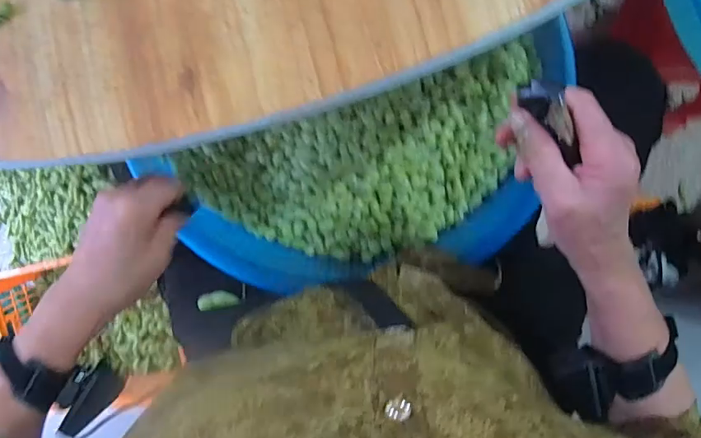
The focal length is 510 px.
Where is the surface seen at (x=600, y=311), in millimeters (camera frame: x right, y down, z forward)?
(174, 58, 317)

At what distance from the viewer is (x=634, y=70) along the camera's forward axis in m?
0.486

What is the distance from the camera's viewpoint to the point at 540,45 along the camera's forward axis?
1.448 feet

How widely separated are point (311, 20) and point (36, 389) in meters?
0.308

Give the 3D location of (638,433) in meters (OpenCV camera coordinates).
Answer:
(0.222, 0.149, 0.310)

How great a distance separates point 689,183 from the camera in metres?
1.027

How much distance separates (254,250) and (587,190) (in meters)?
0.314

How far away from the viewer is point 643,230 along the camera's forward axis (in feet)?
3.179

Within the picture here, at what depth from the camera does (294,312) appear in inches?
15.70

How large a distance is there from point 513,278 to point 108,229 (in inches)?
14.52

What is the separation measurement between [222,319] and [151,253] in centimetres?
18.2

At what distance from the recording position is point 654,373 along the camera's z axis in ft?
0.997

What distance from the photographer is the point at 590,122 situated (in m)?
0.261

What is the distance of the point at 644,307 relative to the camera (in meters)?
0.301

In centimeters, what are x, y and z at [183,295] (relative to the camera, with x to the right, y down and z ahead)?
(-17.1, 7.7, 49.6)

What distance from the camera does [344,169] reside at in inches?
18.51
